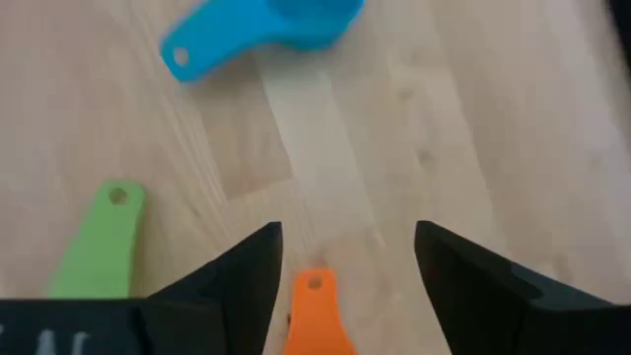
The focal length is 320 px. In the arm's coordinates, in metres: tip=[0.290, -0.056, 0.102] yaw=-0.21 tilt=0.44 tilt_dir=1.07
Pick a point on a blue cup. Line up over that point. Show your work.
Blue cup: at (229, 26)
Going straight down, the gripper lands at: (310, 215)
Gap right in the picture ≈ -0.051 m
Gap up in the picture ≈ 0.109 m
Picture right, in the arm's axes = (cos(yaw), sin(yaw)) = (cos(-0.21), sin(-0.21)) = (0.978, -0.208)
Picture up, in the arm's axes = (-sin(yaw), cos(yaw)) = (0.208, 0.978)
Move = gap right × picture right + gap up × picture up = -0.051 × (0.978, -0.208) + 0.109 × (0.208, 0.978) = (-0.027, 0.117) m
Goal = tip + move = (0.290, -0.056) + (-0.027, 0.117) = (0.263, 0.061) m
Length of the move = √((-0.027)² + 0.117²) = 0.120 m
Lined up before moving (within 0.02 m)? 0.120 ≥ 0.02, so no
